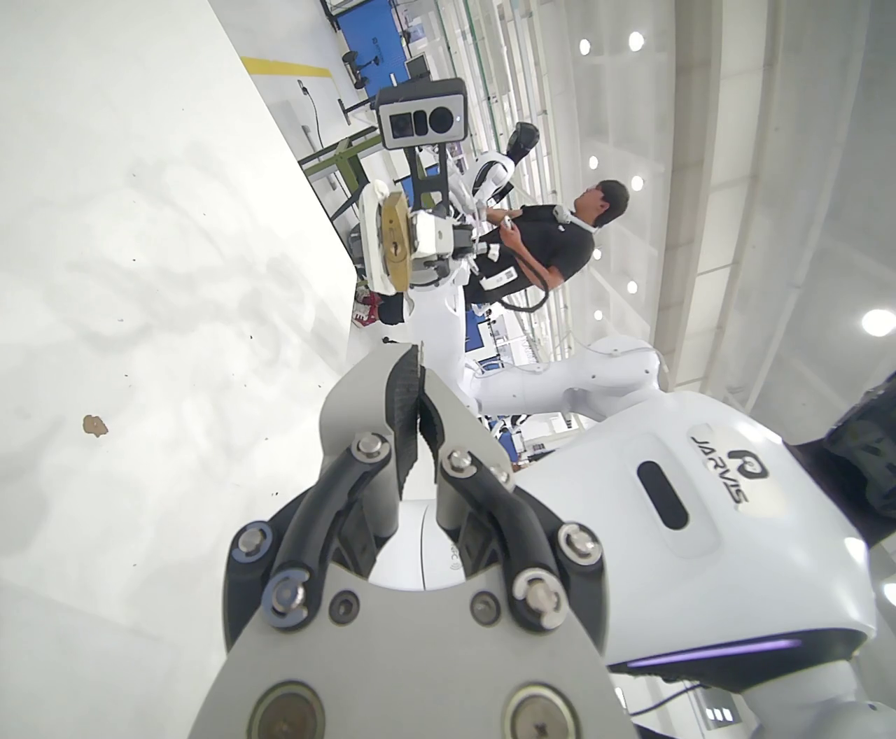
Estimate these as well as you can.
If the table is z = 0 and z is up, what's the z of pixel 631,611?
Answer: 28.1 centimeters
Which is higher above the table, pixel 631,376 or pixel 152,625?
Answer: pixel 631,376
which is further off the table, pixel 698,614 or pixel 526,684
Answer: pixel 698,614
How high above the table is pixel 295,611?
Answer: 17.8 centimeters
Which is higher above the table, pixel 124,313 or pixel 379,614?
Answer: pixel 379,614
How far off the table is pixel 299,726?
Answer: 18.2 centimeters
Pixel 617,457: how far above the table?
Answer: 32.6 centimeters
